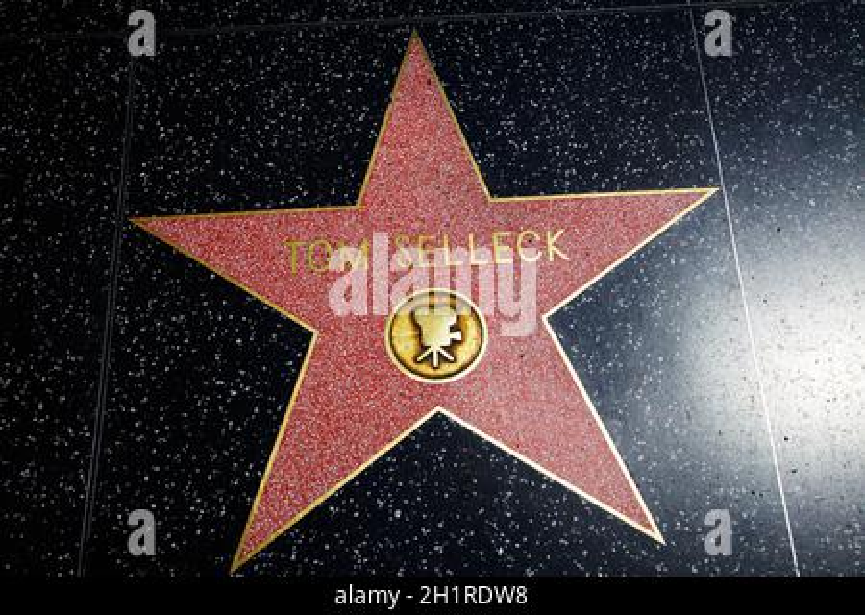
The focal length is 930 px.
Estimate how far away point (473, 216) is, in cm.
141.8
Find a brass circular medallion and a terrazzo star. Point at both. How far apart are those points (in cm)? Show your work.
Brass circular medallion: pixel (435, 335), depth: about 139.0 cm
Terrazzo star: pixel (431, 323), depth: about 139.1 cm
Gap across the image: about 1.8 cm
Depth gap = 139.1 - 139.0 = 0.1 cm
Total distance = sqrt(gap across the image^2 + depth gap^2) = sqrt(1.8^2 + 0.1^2) = 1.8 cm
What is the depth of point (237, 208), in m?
1.452
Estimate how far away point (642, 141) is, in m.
1.447
